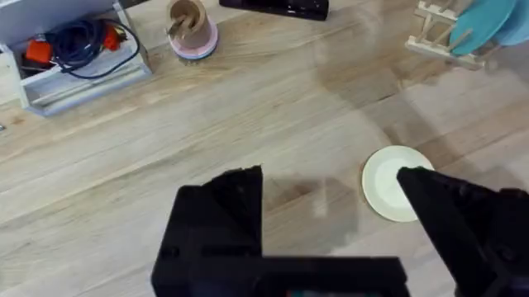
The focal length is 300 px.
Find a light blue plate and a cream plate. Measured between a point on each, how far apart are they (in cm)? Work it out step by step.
Light blue plate: at (483, 19), depth ≈ 45.0 cm
Cream plate: at (395, 157), depth ≈ 46.3 cm
Gap across the image ≈ 24.3 cm
Depth gap = 46.3 - 45.0 = 1.3 cm
Distance = √(gap across the image² + depth gap²) = √(24.3² + 1.3²) = 24.3 cm
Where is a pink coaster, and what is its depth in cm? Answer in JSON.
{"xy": [192, 54], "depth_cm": 48.2}
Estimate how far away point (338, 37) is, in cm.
50.9
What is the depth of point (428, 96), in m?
0.490
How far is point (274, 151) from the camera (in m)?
0.470
